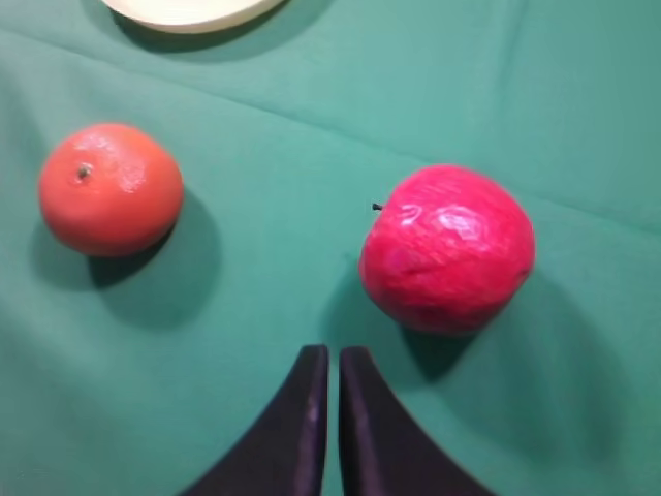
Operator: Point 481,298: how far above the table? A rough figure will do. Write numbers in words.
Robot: Sixty-seven millimetres.
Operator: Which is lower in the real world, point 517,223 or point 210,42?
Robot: Point 210,42.
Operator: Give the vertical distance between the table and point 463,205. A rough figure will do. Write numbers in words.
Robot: Seventy-five millimetres.
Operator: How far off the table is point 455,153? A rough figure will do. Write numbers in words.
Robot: Zero millimetres.
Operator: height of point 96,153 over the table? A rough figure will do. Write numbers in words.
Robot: Fifty-three millimetres.
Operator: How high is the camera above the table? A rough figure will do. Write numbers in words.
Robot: Two hundred seventy-seven millimetres.
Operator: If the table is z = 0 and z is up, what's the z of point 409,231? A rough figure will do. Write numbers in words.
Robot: Seventy-seven millimetres.
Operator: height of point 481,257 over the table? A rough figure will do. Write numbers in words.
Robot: Seventy-four millimetres.
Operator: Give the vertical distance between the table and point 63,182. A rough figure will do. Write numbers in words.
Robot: Fifty-six millimetres.
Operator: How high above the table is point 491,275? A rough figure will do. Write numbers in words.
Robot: Seventy-one millimetres.
